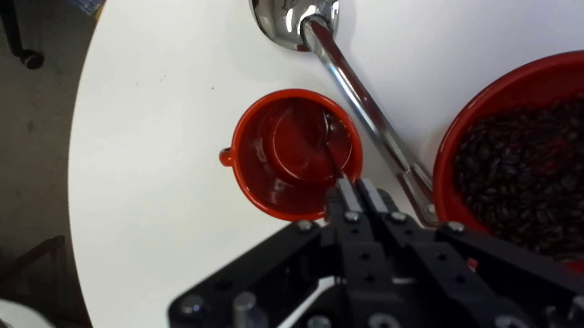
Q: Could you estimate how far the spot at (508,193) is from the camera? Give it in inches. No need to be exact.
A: approx. 10in
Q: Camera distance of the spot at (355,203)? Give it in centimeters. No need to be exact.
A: approx. 14cm
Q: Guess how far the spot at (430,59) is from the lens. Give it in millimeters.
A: approx. 268mm
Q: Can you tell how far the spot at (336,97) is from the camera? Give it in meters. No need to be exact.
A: approx. 0.29m
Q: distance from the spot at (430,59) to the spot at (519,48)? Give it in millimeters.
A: approx. 63mm
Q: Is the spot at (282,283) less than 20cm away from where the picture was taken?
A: yes
